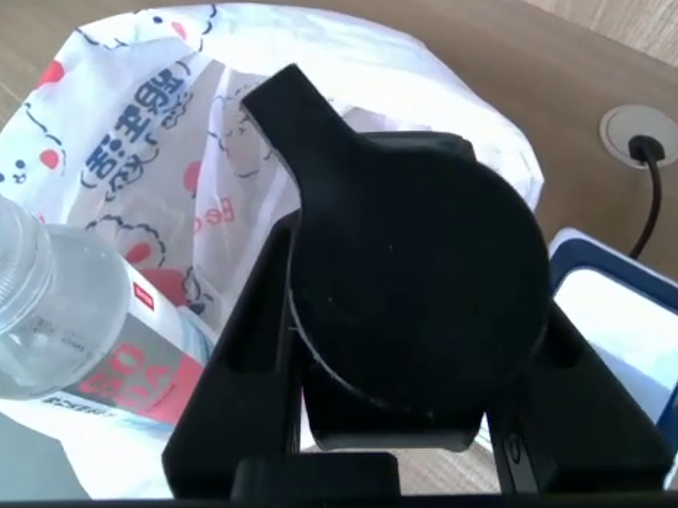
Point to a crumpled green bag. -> I don't see a crumpled green bag.
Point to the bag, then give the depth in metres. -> (124, 122), 0.333 m
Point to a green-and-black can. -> I don't see a green-and-black can.
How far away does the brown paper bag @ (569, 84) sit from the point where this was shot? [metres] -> I can't tell, because I don't see any brown paper bag.
